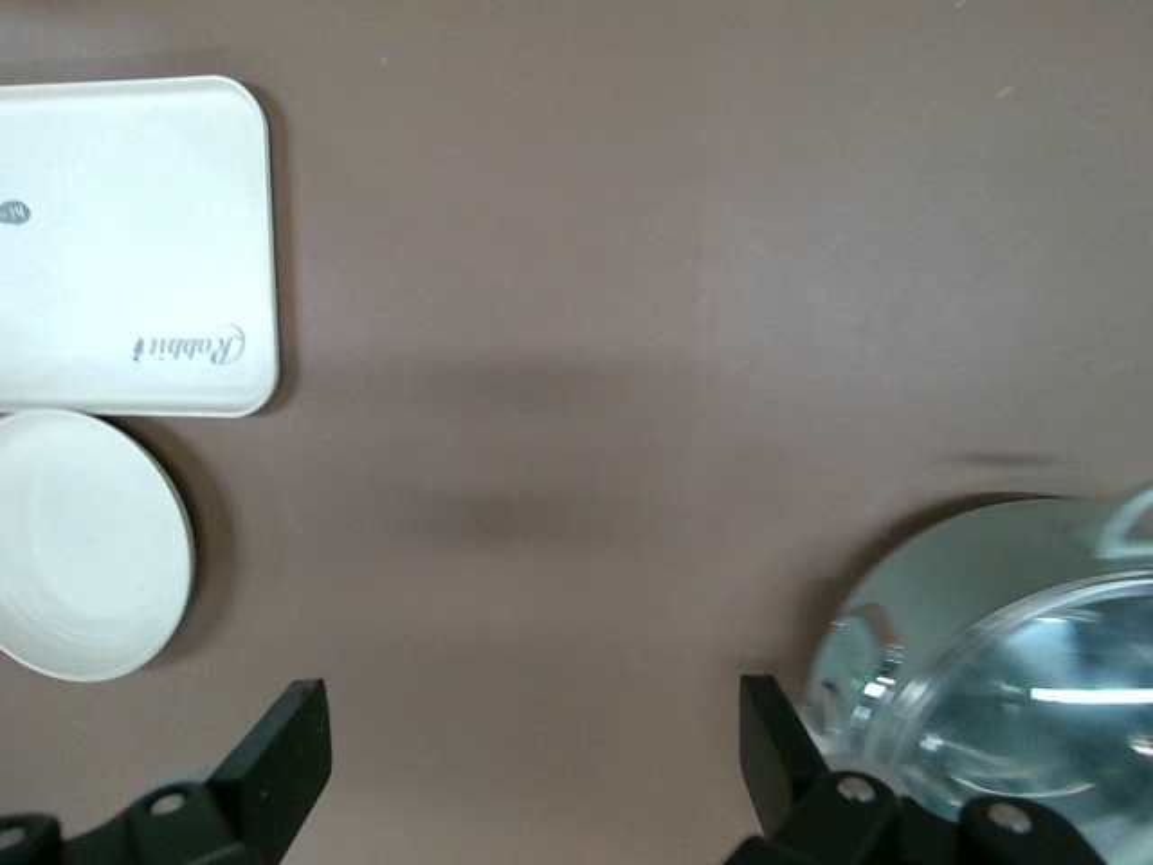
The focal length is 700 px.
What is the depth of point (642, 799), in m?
0.47
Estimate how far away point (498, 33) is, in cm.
41.8
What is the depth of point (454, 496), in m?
0.46
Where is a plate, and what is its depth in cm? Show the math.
Pixel: (94, 521)
Opposite edges: (96, 418), (96, 680)
Apparent size = 680 - 418 = 262 px
Real size ≈ 19.4 cm
Distance = focal length × real size / apparent size = 700 × 19.4 / 262 = 51.8 cm
